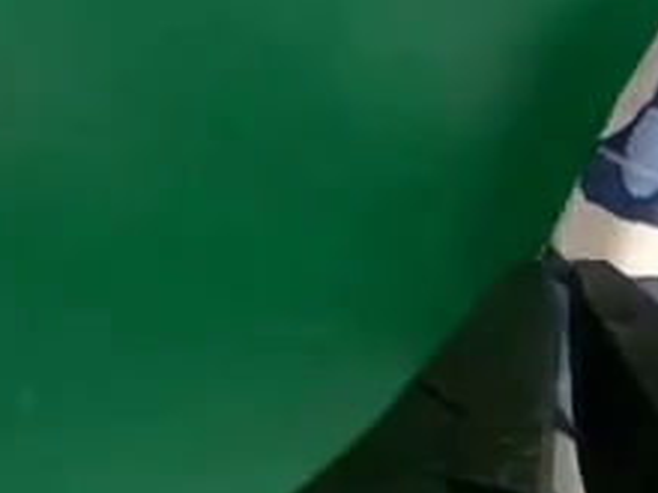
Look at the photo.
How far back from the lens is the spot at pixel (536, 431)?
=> 7.0 cm
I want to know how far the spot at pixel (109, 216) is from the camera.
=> 14.1 cm
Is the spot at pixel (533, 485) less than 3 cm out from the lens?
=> No
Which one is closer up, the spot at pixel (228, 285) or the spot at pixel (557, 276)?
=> The spot at pixel (557, 276)
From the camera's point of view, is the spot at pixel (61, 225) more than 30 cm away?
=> No
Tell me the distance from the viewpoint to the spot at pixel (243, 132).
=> 14.0 cm
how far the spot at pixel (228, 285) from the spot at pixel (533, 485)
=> 8.5 cm
